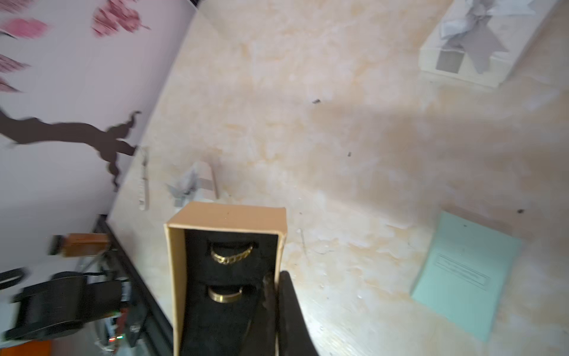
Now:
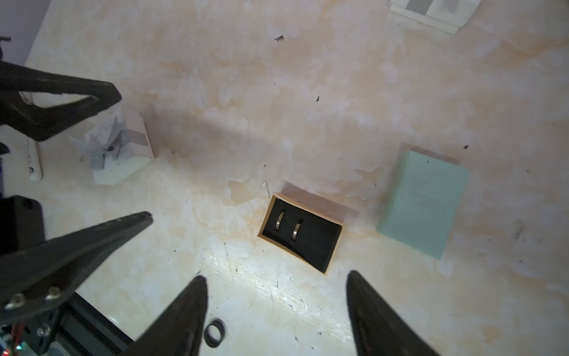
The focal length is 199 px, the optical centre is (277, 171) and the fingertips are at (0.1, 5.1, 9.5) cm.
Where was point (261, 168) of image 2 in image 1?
[297, 215]
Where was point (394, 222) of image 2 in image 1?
[429, 289]
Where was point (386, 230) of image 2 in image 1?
[420, 296]
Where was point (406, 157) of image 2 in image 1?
[439, 219]
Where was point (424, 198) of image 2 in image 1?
[463, 267]
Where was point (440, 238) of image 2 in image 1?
[486, 317]
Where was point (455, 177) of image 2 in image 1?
[501, 247]
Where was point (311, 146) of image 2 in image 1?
[342, 199]
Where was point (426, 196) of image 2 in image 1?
[464, 265]
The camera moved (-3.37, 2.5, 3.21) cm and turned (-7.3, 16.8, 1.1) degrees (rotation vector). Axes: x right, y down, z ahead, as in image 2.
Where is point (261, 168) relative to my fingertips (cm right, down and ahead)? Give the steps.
Same point in image 1: (297, 215)
Lens distortion: small
With the camera's turn undone = (297, 215) rotated by (7.3, -16.8, -1.1) degrees = (239, 189)
Shift in x = 239 - 261 = -22 px
Pixels from centre = 239 - 277 = -38 px
Depth = (focal length · move right - pixels from centre · move ahead) / shift = (199 · (-3.37) - (-38) · 3.21) / (-22) = (-670.63 - (-121.98)) / (-22) = -548.65 / (-22) = 24.9 cm
Right of the camera = (x - centre x) · depth / focal length = (261 - 277) · 24.9 / 199 = -2.0 cm
Down from the camera = (y - centre y) · depth / focal length = (168 - 171) · 24.9 / 199 = -0.4 cm
From the fingertips = (right, down, depth) - fingertips = (-2.0, -0.4, 24.9) - (0.1, 5.1, 9.5) = (-2.1, -5.5, 15.4) cm
Is that point where the fingertips would close? no
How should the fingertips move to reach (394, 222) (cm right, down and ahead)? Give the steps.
Same point in image 1: (429, 289)
Lens distortion: small
With the camera's turn undone = (429, 289) rotated by (7.3, -16.8, -1.1) degrees = (348, 241)
Shift in x = 348 - 394 = -46 px
Pixels from centre = 348 - 277 = 71 px
Depth = (focal length · move right - pixels from centre · move ahead) / shift = (199 · (-3.37) - 71 · 3.21) / (-46) = (-670.63 - 227.91) / (-46) = -898.54 / (-46) = 19.5 cm
Right of the camera ≈ 11.5 cm
Down from the camera ≈ 4.6 cm
From the fingertips = (right, down, depth) - fingertips = (11.5, 4.6, 19.5) - (0.1, 5.1, 9.5) = (11.4, -0.5, 10.0) cm
Is that point where the fingertips would close? no
